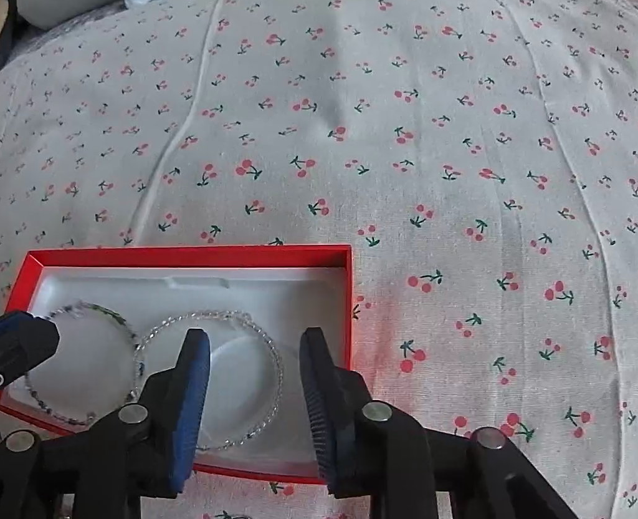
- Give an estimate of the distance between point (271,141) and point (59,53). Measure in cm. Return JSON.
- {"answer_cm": 35.3}
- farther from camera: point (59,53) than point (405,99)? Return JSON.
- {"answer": true}
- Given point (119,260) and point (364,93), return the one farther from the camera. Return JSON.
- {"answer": "point (364,93)"}
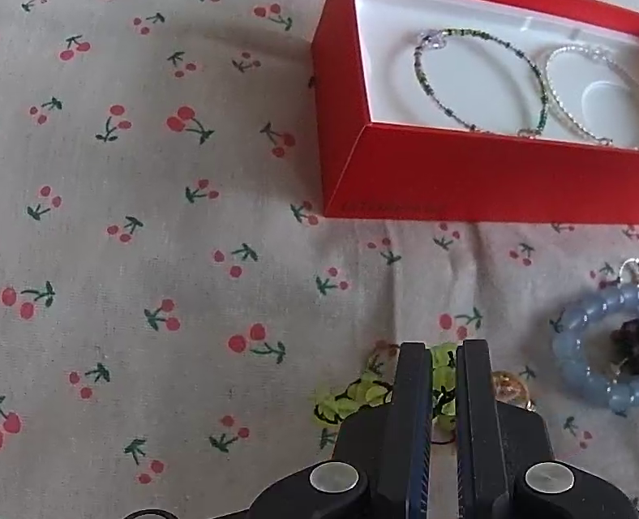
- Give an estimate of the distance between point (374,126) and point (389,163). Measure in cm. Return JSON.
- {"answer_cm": 2.1}
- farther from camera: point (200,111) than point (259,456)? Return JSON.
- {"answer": true}
